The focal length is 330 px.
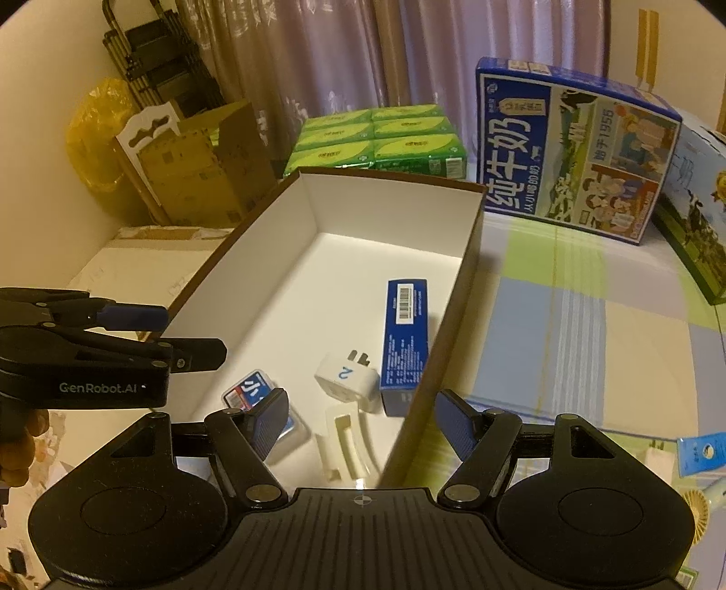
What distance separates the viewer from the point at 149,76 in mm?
1060

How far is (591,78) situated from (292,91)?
4.716ft

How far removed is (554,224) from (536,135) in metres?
0.15

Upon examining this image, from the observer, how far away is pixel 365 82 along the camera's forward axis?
1.23m

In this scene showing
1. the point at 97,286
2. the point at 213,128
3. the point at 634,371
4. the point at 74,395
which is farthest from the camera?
the point at 97,286

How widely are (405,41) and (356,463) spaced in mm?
1386

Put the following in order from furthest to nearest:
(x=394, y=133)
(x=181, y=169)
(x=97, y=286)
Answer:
1. (x=97, y=286)
2. (x=181, y=169)
3. (x=394, y=133)

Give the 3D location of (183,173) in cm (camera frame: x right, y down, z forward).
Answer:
(-60.9, -48.2, 97.4)

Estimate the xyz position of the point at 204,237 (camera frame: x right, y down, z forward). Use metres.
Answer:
(-0.537, -0.262, 1.056)

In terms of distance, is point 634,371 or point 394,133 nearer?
point 634,371

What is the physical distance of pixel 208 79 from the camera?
1.35 m

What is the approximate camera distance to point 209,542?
42 millimetres

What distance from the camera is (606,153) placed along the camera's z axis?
315 mm

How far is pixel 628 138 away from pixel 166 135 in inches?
56.86

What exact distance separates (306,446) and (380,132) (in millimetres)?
465

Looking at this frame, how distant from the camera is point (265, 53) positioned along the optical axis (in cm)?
118.6

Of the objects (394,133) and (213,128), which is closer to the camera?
(394,133)

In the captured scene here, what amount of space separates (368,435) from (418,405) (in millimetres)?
105

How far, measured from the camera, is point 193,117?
1.06m

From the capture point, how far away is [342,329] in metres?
0.39

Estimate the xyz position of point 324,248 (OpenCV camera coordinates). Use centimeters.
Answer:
(-5.3, -9.3, 47.9)

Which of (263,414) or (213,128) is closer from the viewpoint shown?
(263,414)

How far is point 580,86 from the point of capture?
0.878ft
